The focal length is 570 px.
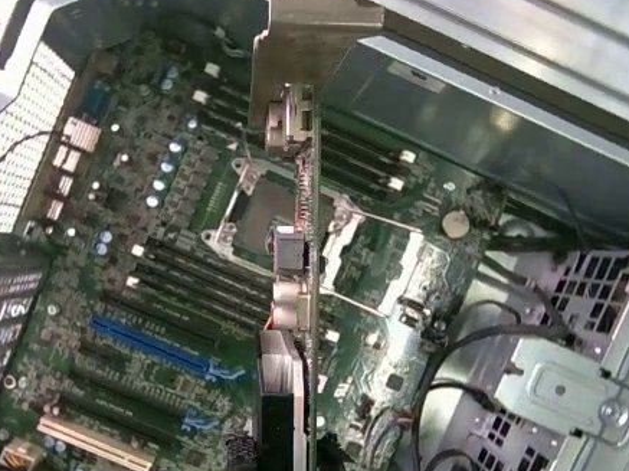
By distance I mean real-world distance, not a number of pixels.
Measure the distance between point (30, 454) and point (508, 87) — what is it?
14.76 inches

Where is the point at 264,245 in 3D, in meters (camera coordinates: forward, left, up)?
(0.407, 0.037, -0.008)

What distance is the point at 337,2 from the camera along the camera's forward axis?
117mm

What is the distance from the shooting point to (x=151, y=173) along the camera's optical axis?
400 millimetres

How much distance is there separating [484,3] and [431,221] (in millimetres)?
171

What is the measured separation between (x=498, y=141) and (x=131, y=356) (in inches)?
11.02

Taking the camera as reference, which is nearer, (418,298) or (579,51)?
(418,298)

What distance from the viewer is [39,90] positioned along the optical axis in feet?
1.038

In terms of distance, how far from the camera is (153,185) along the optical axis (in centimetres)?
39.2

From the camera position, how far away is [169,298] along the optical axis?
1.308ft

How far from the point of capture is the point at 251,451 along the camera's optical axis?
0.134 metres

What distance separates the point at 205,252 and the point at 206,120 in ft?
0.308

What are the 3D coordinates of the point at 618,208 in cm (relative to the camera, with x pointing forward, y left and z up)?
(36.7, -18.5, 1.6)

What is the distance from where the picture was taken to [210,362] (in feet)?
1.305

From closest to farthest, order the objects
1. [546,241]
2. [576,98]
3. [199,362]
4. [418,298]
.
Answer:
[576,98] → [199,362] → [418,298] → [546,241]

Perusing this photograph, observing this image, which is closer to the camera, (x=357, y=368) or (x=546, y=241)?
(x=357, y=368)

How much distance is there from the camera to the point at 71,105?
369 mm

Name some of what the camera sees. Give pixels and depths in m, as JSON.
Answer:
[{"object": "gpu", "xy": [288, 409], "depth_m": 0.130}, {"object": "motherboard", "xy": [131, 264], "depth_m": 0.396}]
